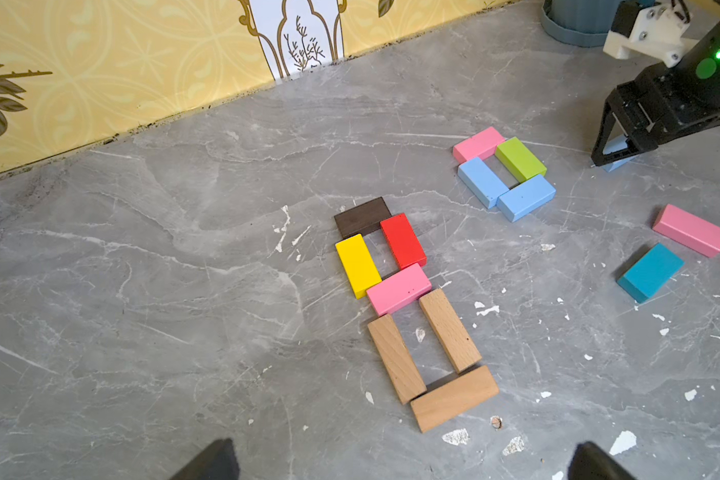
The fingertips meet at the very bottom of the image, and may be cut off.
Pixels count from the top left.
Q1. Under 0.19 metres from my fingertips to the green block near [522, 163]? Reply YES or NO.
A1. NO

Q2. The gripper needs to line up with the yellow block near [354, 254]; what side-to-side move does that take? Use metres. Roughly is fine.
A2. 0.04 metres to the left

Q3. What is the distance between the camera and the pink block near [682, 227]? Use metres. Roughly is fine.
A3. 0.36 metres

Q4. Seen from my wrist camera, is the pink crossbar near [477, 145] above or below my line, and how far? Use metres. Roughly is fine.
A4. 0.02 metres up

